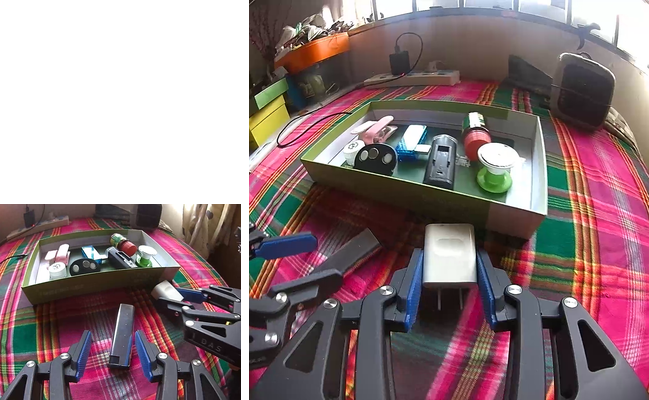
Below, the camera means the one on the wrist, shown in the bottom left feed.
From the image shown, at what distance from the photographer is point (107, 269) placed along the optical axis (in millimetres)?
192

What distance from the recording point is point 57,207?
32.2 cm

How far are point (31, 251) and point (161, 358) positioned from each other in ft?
1.05

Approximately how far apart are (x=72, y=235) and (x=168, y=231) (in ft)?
1.44

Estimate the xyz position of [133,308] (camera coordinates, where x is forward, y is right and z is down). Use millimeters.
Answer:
(145, 16, 8)

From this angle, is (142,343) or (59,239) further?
(59,239)

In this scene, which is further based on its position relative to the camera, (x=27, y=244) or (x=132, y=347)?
(x=27, y=244)

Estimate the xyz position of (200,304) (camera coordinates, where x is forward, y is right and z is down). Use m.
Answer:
(0.185, 0.152, 0.005)

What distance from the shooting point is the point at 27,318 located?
119 mm

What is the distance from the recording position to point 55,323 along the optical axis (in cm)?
12.5

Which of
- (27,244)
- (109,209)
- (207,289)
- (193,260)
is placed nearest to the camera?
(207,289)

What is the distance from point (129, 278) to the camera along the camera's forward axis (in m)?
0.16

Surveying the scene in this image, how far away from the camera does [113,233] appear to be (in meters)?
0.24

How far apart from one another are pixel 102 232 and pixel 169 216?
0.56 m

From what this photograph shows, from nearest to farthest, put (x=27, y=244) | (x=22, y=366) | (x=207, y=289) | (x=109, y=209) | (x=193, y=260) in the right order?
(x=22, y=366), (x=207, y=289), (x=27, y=244), (x=193, y=260), (x=109, y=209)

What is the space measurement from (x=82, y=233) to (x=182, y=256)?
27.5cm

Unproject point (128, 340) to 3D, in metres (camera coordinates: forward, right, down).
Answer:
(0.119, 0.009, 0.040)

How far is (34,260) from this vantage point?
0.15m

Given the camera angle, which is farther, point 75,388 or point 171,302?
point 171,302

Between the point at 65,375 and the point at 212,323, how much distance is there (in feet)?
0.40

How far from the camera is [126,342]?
0.386ft

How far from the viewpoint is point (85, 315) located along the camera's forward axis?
13.9 cm

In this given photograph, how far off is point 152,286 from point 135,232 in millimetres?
157
